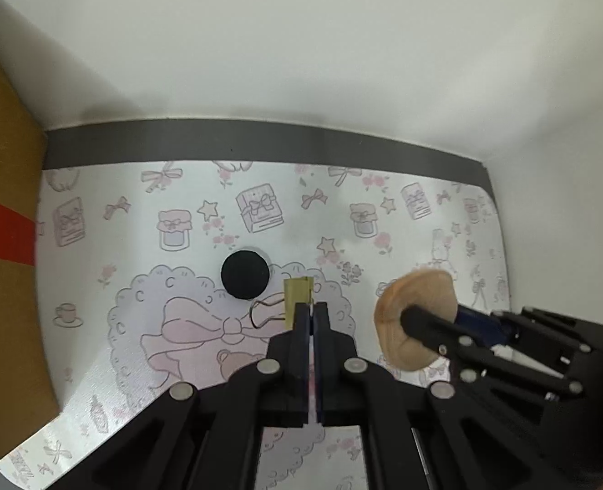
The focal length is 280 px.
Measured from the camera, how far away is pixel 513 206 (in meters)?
0.335

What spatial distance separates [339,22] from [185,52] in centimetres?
11.6

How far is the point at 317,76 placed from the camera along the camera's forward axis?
209 millimetres

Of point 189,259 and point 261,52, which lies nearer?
point 261,52

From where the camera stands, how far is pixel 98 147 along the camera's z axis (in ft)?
0.695

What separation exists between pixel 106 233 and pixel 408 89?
31.1 centimetres

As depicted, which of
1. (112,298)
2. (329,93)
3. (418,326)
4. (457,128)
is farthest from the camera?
(457,128)

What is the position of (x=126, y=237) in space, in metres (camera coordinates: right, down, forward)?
(-0.153, -0.006, 0.210)

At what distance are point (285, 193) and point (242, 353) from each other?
5.92 inches

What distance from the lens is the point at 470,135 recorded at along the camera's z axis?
0.305 meters

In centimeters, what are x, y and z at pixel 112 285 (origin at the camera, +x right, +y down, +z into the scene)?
(-16.3, 3.6, 19.9)

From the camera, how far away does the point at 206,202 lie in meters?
0.238

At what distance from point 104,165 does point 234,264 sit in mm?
163

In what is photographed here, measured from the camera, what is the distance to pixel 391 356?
169mm

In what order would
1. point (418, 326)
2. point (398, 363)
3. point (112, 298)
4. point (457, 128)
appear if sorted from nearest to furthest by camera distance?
point (418, 326), point (398, 363), point (112, 298), point (457, 128)

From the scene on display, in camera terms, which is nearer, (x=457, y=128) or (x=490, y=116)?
(x=490, y=116)

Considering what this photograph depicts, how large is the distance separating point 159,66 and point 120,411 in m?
0.295

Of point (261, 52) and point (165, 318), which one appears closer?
point (261, 52)

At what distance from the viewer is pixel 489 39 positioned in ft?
0.463

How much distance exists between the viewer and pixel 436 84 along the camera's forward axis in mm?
212

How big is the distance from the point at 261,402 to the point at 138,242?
19.9 centimetres

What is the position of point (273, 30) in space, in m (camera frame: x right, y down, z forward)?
(-0.021, -0.151, 0.155)

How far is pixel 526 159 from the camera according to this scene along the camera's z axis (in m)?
0.292
